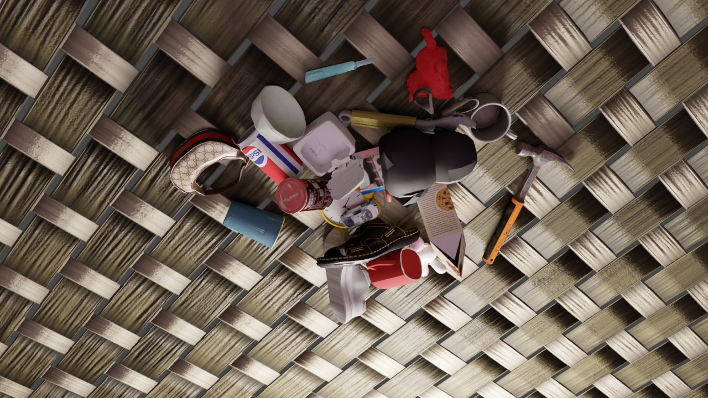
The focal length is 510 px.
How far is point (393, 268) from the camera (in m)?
1.134
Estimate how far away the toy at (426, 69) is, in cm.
96.1
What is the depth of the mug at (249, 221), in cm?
113.1
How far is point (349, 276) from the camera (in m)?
1.163
